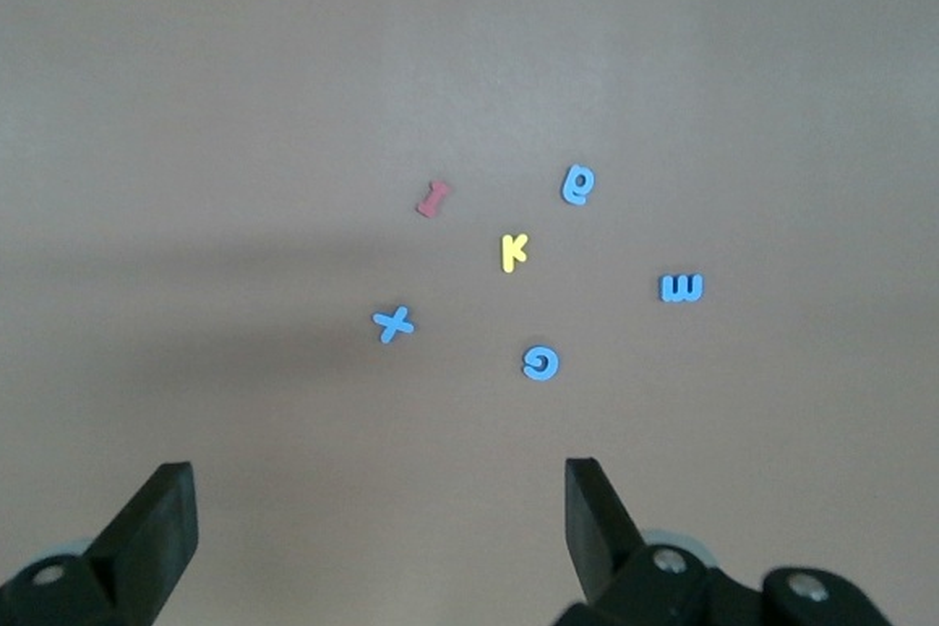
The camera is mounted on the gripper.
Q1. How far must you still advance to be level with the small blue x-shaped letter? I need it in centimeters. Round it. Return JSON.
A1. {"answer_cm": 40}

